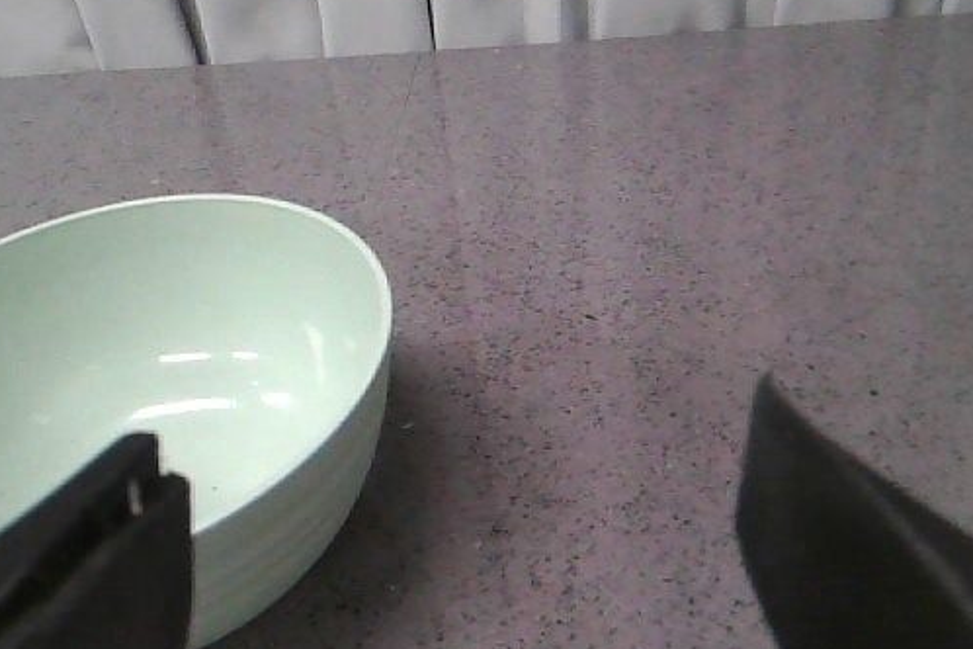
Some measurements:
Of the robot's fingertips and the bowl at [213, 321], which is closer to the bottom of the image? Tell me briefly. The robot's fingertips are nearer the bottom of the image than the bowl at [213, 321].
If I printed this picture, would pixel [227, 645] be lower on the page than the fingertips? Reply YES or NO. YES.
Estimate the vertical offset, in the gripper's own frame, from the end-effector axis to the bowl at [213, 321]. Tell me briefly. Move the gripper 4.5 in down.
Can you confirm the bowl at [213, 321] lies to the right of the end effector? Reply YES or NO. NO
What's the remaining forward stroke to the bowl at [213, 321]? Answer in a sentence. Along the tool axis, the bowl at [213, 321] sits beyond the tool tip by 11.0 in.
